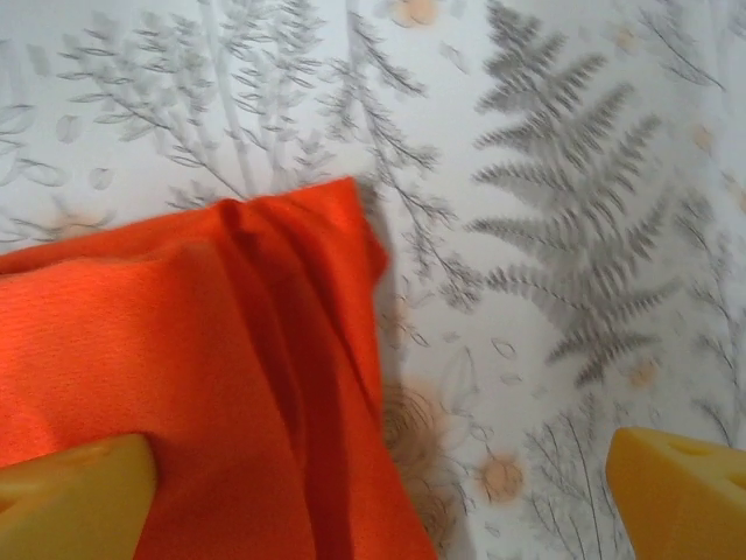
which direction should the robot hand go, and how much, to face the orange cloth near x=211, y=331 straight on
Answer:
35 mm left, 23 mm up
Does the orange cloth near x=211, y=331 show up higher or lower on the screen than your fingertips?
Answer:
higher
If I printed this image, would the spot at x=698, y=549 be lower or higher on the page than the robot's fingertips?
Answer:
lower
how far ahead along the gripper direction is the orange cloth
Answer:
approximately 11 mm
